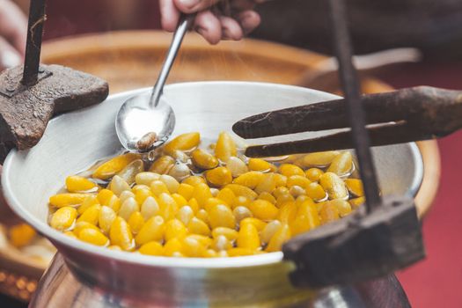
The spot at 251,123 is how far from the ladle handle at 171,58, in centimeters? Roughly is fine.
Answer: Around 11 cm
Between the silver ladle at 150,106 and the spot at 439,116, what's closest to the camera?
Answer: The spot at 439,116
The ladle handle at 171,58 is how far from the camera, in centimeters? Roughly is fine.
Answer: Around 69 cm
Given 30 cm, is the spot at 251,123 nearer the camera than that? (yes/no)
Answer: No
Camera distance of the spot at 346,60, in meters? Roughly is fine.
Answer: Around 0.49 m
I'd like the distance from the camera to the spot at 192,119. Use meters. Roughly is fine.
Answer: Around 0.70 m
